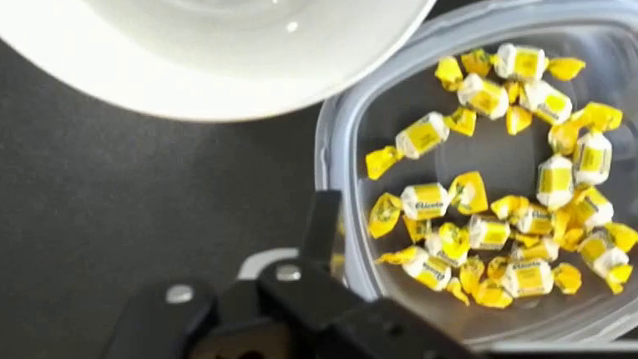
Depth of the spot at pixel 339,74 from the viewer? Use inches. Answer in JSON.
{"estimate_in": 9.0}

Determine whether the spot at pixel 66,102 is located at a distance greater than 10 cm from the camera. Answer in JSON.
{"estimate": true}

